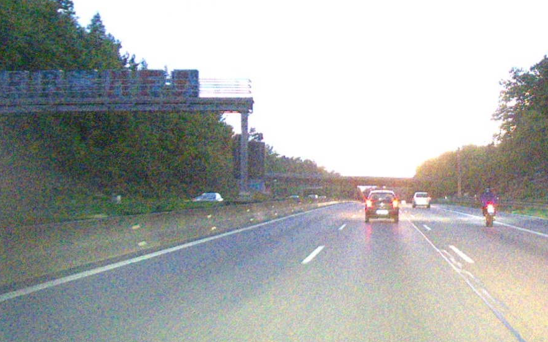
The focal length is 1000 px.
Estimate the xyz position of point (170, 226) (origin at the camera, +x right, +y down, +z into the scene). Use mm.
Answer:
(-2915, 1507, 29215)

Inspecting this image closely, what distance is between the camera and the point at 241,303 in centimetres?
1326

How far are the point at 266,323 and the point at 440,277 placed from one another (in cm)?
610

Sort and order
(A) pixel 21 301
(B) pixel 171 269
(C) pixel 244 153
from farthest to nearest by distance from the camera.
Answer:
(C) pixel 244 153 > (B) pixel 171 269 > (A) pixel 21 301

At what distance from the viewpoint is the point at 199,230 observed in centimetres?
3263

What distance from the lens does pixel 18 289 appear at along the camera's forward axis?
1528 centimetres

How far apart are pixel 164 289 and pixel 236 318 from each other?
3720 mm

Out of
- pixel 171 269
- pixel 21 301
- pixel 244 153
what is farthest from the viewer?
pixel 244 153

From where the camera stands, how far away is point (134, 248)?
24167 millimetres

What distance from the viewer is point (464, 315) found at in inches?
471

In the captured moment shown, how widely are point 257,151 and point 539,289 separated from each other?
42.6 meters

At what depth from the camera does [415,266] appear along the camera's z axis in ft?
62.4

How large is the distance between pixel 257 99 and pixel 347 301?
43.0m

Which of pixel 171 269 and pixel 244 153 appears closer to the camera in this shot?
pixel 171 269

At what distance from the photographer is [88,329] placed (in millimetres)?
10987

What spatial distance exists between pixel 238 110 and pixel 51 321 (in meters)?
44.8

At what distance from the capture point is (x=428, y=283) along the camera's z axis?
619 inches

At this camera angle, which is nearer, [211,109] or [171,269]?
[171,269]

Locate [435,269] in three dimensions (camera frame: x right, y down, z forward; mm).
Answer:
(3026, 1763, 18561)

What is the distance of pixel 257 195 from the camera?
2165 inches

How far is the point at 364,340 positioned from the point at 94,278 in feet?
26.4

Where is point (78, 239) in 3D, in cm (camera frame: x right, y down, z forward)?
(-387, 130, 2060)
